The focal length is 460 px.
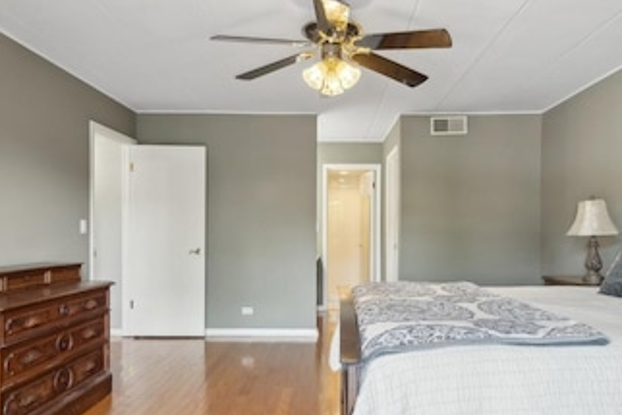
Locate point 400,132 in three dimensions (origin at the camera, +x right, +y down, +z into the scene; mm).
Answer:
(976, -773, 4925)

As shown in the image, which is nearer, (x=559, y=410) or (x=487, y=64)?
(x=559, y=410)

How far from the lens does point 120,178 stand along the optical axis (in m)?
4.85

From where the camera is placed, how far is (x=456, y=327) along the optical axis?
4.90 ft

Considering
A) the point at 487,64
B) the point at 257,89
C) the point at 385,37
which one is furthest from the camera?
the point at 257,89

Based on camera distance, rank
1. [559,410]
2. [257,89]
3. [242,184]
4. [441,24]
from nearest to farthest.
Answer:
[559,410], [441,24], [257,89], [242,184]

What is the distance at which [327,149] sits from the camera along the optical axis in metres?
6.86

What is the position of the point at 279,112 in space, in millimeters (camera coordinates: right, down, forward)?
(-311, -961, 4924)

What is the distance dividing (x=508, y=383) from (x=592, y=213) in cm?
262

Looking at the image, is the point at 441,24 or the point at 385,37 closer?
the point at 385,37

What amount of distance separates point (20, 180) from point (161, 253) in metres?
1.79

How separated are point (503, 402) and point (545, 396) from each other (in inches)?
4.8

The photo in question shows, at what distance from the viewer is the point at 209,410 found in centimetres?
281

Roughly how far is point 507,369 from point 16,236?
10.2ft

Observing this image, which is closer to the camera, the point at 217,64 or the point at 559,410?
the point at 559,410

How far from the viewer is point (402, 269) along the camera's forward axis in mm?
4852

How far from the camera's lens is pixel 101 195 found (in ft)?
17.0

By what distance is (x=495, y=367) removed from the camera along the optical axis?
4.17 ft

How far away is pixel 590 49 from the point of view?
3183 millimetres

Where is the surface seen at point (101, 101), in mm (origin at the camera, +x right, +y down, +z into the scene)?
(-1876, -933, 4332)

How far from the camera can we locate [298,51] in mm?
3218

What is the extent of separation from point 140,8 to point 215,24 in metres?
0.42

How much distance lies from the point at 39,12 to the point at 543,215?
4.55 meters
